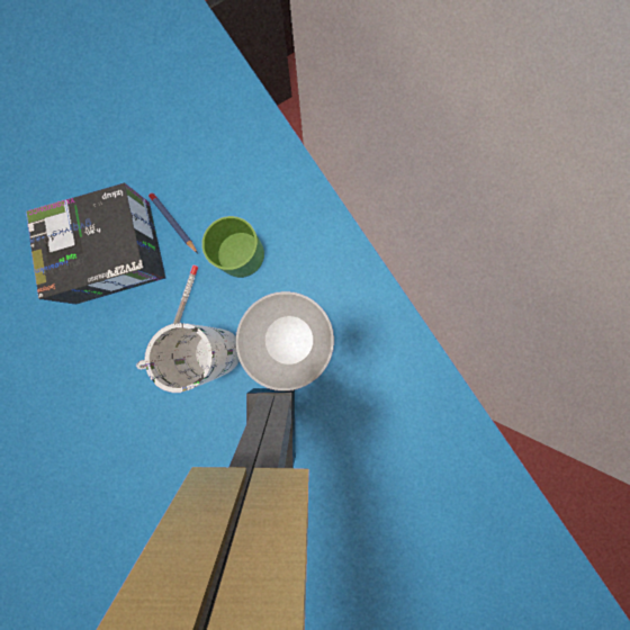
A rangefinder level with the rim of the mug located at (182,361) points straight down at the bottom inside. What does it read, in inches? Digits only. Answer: 3.3
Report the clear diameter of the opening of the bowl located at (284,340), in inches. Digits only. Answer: 4.7
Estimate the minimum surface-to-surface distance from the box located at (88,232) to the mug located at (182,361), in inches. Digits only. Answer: 4.1
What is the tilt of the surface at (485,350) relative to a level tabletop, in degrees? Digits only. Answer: 90
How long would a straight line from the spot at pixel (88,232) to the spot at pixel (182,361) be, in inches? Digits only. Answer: 8.5
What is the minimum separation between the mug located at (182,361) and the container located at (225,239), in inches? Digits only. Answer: 3.0
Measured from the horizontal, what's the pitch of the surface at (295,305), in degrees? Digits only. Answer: 53
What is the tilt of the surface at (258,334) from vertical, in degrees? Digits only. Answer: 41
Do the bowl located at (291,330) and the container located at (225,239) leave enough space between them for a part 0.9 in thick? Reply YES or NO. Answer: YES
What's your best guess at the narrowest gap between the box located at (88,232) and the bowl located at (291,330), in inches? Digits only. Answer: 5.7
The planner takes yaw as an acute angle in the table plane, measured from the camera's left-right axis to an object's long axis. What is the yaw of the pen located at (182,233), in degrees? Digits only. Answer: 50
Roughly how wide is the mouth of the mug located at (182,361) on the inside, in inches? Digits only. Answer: 2.5
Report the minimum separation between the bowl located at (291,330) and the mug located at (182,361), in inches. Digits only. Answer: 0.3
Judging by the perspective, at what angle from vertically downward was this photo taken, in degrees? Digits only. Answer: 6
